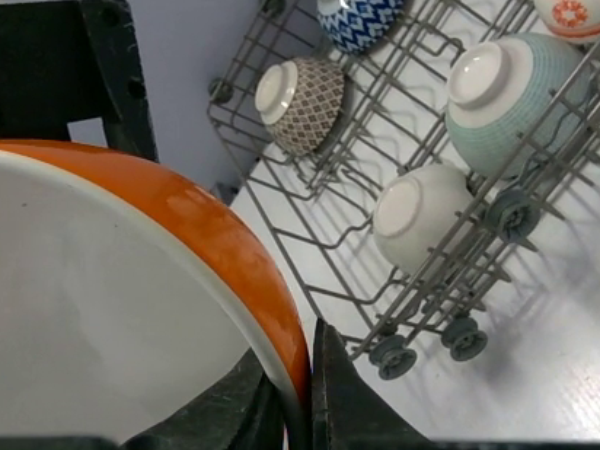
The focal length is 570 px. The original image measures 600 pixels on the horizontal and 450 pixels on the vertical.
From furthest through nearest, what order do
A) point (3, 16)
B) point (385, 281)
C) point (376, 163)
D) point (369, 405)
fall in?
point (376, 163)
point (385, 281)
point (3, 16)
point (369, 405)

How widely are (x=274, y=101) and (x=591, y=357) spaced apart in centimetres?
42.0

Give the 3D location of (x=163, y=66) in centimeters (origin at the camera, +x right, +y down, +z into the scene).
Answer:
(-16.5, -19.3, 71.9)

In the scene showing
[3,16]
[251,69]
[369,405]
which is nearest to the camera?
[369,405]

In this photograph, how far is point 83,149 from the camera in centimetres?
11.3

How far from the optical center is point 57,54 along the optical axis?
25.0 centimetres

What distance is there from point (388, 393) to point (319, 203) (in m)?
0.237

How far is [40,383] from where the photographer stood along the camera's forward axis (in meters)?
0.161

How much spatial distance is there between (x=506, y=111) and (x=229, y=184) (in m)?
0.523

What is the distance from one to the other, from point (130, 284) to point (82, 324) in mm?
22

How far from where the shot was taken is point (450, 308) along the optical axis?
0.449m

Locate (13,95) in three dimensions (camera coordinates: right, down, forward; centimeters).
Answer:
(-11.8, -5.3, 24.4)

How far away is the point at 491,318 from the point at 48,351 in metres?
0.341

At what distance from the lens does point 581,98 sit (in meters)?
0.383

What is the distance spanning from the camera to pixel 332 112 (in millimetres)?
633

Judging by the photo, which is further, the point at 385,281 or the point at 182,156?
the point at 182,156

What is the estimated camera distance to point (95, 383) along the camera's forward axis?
0.535ft

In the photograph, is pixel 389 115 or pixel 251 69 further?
pixel 251 69

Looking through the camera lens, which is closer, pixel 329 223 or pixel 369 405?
pixel 369 405

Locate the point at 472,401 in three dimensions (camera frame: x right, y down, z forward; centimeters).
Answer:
(12.9, 13.1, 41.4)

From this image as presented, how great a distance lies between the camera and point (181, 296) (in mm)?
147

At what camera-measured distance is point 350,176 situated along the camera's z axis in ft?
1.970

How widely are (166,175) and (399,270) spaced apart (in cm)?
38.2
